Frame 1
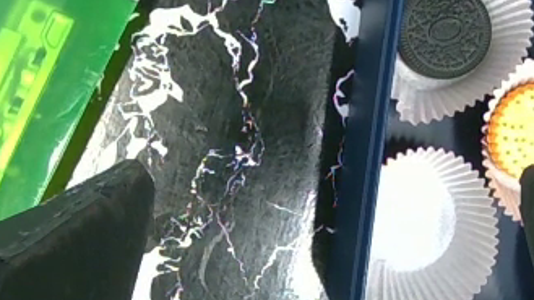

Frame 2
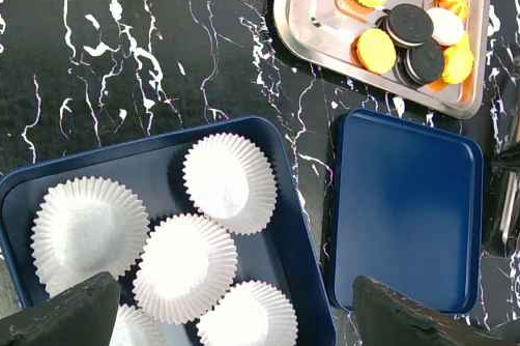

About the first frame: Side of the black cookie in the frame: right.
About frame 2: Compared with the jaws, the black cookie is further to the right in the image.
